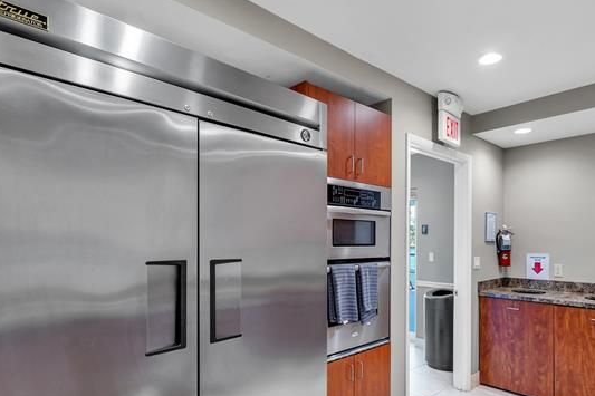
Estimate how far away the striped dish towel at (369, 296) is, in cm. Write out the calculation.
Edges: (367, 263), (368, 321)
Actual size ~ 37.0 cm
Apparent size = sqrt((368 - 367)**2 + (321 - 263)**2) = 58 px
Focal length ~ 370 px
Depth = focal length * actual size / apparent size = 370 * 37.0 / 58 = 236.0 cm
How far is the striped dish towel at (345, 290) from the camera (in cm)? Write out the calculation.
Edges: (342, 264), (344, 324)
Actual size ~ 35.9 cm
Apparent size = sqrt((344 - 342)**2 + (324 - 264)**2) = 60 px
Depth = focal length * actual size / apparent size = 370 * 35.9 / 60 = 221.4 cm
